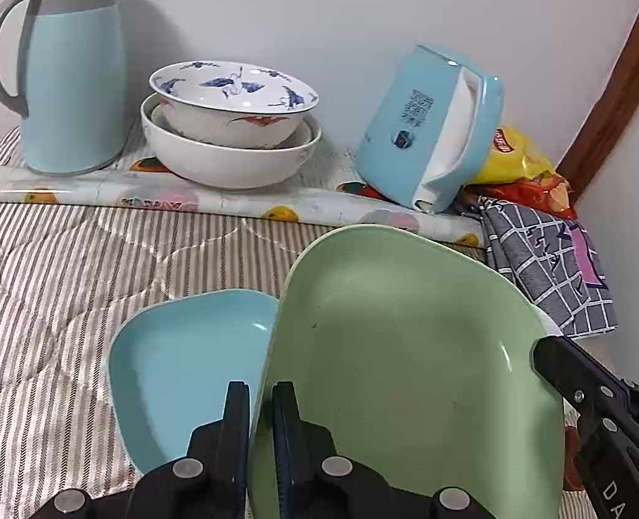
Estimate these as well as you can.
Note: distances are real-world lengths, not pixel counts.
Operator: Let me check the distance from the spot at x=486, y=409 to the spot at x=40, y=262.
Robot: 0.347 m
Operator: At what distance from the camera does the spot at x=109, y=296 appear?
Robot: 0.272 m
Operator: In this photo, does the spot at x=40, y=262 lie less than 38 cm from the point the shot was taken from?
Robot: yes
